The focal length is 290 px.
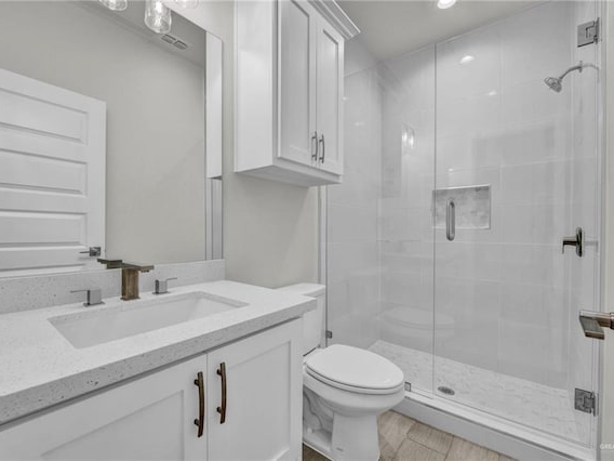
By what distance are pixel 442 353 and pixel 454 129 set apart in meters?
1.72

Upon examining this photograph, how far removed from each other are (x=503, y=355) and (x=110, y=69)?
2.74 m

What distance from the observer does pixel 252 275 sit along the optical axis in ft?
5.09

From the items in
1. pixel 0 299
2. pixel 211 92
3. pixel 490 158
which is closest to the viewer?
pixel 0 299

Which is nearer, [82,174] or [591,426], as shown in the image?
[82,174]

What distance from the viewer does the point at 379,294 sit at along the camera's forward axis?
249cm

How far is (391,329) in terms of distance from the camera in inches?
94.8

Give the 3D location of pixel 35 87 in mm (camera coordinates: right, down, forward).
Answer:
(-828, -437, 917)

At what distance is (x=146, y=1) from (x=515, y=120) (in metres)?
2.25

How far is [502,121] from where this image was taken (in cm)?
205

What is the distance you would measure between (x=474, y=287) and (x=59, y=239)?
2.41 meters

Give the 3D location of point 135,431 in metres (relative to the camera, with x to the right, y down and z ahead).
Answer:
(-0.34, 0.40, 0.60)

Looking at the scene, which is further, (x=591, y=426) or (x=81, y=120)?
(x=591, y=426)

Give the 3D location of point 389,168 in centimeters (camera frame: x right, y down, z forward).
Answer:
(70, -52, 243)

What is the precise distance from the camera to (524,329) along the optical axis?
198 cm

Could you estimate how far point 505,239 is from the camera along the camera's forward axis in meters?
2.05

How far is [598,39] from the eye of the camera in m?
1.20

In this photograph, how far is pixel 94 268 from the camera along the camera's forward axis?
103cm

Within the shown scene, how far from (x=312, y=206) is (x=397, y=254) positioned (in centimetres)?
94

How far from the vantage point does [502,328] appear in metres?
2.05

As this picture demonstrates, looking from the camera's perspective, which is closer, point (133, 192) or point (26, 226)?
point (26, 226)

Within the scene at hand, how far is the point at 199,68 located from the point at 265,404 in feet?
4.59

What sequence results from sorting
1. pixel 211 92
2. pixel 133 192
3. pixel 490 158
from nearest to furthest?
pixel 133 192
pixel 211 92
pixel 490 158
